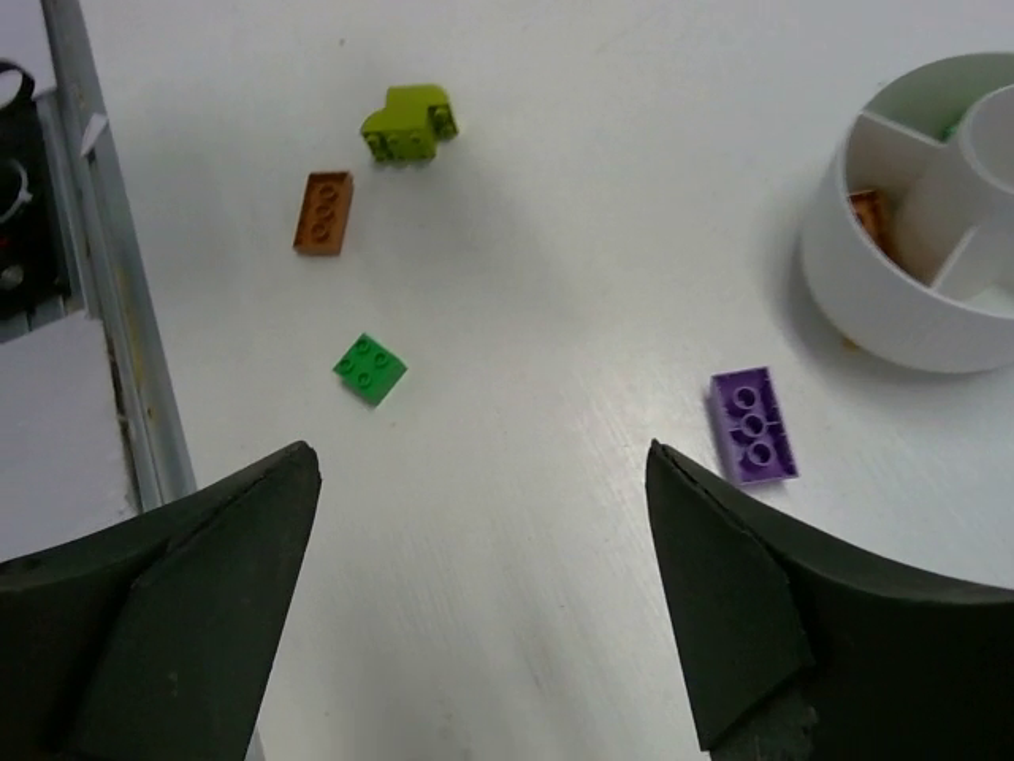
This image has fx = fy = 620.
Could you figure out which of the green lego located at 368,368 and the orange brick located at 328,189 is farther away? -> orange brick
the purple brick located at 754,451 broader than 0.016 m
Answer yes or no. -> yes
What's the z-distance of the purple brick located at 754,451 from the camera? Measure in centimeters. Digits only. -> 34.3
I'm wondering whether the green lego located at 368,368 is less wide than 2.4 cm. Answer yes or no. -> no
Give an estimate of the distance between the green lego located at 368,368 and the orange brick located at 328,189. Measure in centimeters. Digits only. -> 15.3
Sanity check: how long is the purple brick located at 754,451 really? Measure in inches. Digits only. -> 2.5
